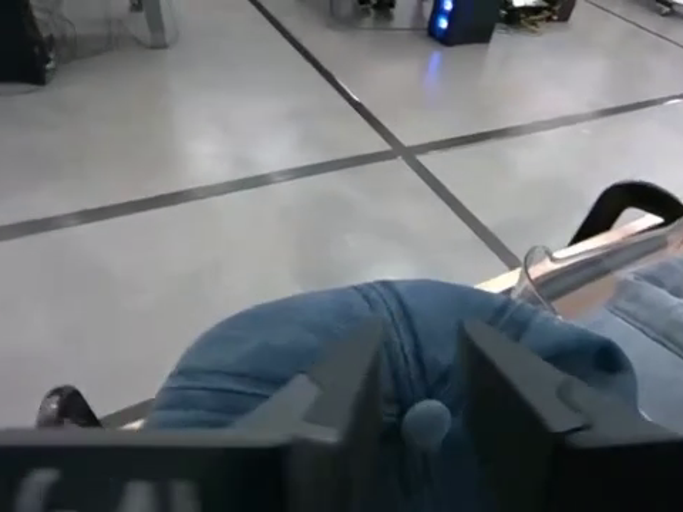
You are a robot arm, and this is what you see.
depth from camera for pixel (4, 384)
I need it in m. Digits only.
1.236
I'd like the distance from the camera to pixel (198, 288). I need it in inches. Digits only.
59.7
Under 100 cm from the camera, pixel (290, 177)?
No
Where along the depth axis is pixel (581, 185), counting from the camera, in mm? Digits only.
2218
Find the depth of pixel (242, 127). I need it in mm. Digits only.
2222
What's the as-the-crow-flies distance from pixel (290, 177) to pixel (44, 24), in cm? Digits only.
147.1
